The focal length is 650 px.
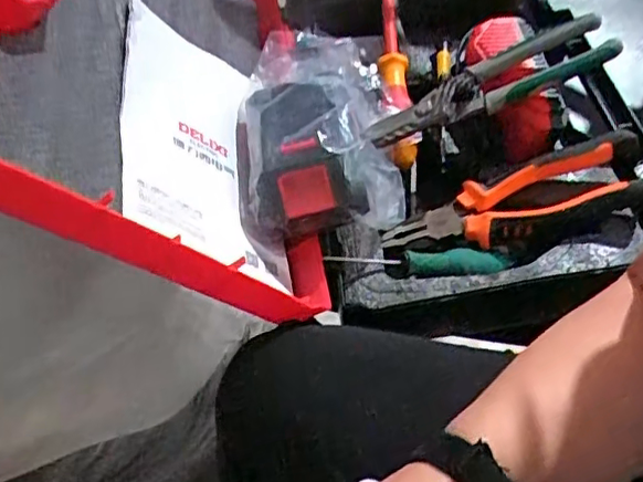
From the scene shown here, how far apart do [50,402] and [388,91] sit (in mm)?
392

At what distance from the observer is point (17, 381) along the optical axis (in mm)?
520

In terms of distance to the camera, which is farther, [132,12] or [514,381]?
[132,12]

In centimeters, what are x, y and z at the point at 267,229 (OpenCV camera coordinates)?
(-3.7, -0.8, 44.2)

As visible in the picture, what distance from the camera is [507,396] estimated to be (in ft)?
1.126

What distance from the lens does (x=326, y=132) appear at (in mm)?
433

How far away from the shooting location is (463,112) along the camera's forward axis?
0.486 meters

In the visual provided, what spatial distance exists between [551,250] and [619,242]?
0.048 m

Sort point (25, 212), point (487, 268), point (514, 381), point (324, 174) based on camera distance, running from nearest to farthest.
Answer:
point (25, 212) < point (514, 381) < point (324, 174) < point (487, 268)

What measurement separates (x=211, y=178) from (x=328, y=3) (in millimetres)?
268

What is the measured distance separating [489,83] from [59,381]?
1.384 ft

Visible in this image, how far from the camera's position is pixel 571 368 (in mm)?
345

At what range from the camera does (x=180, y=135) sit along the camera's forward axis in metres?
0.431

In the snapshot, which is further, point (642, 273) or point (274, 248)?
point (274, 248)

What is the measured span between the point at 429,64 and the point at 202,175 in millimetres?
247

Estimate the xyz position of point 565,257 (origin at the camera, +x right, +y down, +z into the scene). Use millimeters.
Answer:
(172, 11, 458)

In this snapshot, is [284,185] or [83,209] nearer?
[83,209]

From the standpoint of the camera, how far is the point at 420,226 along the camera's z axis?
493 millimetres

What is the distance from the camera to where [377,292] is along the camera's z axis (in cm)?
45.1

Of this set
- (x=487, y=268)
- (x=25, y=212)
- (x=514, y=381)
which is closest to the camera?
(x=25, y=212)

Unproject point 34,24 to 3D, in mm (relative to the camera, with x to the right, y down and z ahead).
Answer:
(-153, -115, 345)

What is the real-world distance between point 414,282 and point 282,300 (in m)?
0.107

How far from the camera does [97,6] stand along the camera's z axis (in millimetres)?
444
